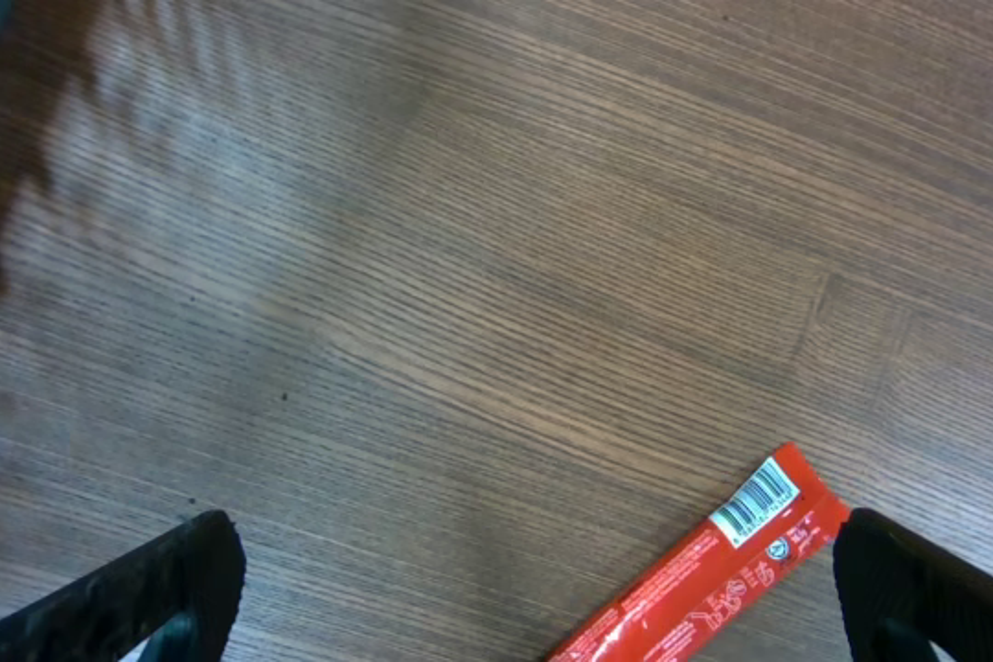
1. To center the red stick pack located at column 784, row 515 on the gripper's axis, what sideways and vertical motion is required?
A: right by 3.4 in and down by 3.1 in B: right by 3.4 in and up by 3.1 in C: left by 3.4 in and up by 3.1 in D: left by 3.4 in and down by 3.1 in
A
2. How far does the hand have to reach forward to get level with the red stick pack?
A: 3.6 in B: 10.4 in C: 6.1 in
A
